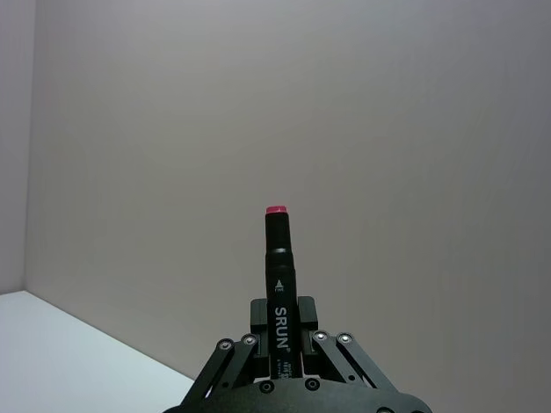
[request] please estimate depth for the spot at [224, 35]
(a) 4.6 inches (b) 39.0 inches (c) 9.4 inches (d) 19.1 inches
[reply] d
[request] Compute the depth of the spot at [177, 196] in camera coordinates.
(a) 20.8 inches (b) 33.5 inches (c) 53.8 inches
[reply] a
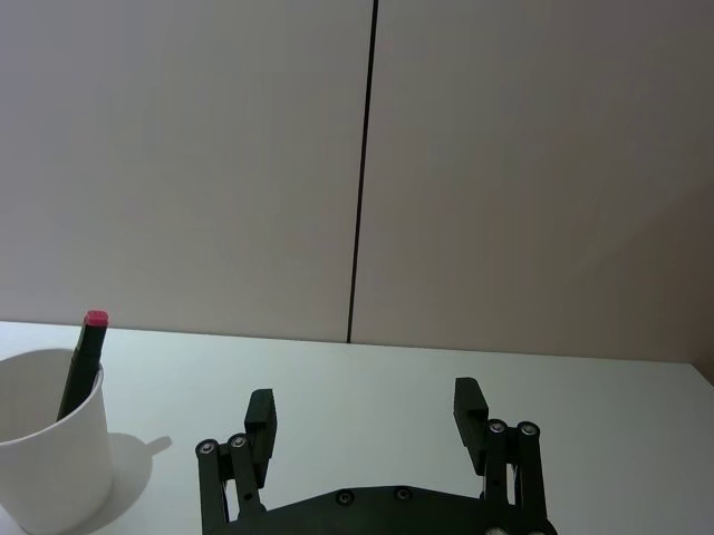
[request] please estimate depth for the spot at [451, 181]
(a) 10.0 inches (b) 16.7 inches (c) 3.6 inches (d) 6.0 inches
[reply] b
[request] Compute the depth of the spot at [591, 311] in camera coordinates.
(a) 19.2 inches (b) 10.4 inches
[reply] a
